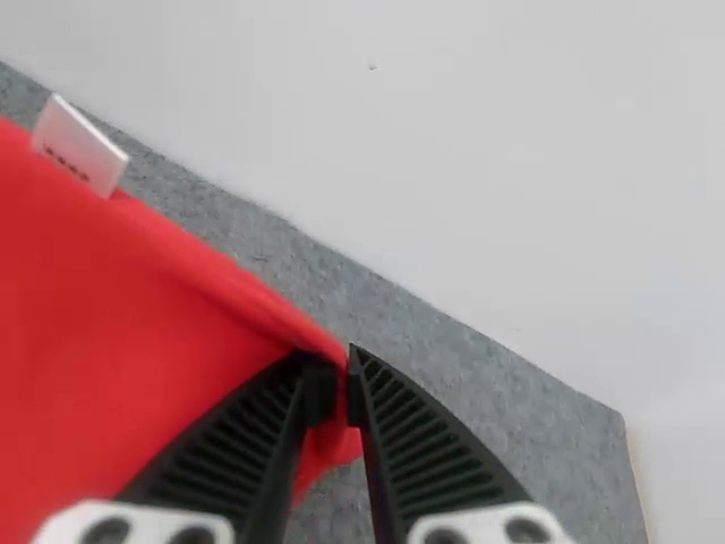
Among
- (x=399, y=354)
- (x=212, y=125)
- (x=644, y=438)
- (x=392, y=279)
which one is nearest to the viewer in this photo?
(x=212, y=125)

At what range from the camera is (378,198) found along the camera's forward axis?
1.137ft

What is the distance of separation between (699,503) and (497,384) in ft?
0.643

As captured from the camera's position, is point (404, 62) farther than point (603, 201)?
No

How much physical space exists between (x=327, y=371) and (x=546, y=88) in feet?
0.702

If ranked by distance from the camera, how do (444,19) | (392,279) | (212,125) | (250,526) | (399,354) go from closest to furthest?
(250,526)
(444,19)
(212,125)
(399,354)
(392,279)

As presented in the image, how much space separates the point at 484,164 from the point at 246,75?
0.148 m

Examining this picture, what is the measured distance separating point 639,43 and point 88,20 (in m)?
0.280

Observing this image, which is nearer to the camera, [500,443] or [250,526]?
[250,526]

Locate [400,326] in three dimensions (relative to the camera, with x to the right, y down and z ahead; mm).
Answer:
(20, 40, 378)

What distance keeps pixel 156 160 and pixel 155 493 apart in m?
0.283

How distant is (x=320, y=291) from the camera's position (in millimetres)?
347

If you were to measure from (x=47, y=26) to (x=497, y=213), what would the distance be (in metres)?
0.283

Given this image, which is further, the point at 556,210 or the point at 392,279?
the point at 392,279

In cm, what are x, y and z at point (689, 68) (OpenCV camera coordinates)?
(15.4, -10.0, 25.0)

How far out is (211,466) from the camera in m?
0.086

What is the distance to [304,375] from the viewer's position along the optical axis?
0.120 meters

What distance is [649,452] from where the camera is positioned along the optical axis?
47.2 centimetres

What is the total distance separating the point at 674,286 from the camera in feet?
1.197

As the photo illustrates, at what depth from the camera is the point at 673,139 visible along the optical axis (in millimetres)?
281

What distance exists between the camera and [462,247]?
0.370m

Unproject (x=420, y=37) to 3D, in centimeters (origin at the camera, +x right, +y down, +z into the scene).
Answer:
(2.4, -11.8, 25.7)

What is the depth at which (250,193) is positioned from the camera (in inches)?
13.75
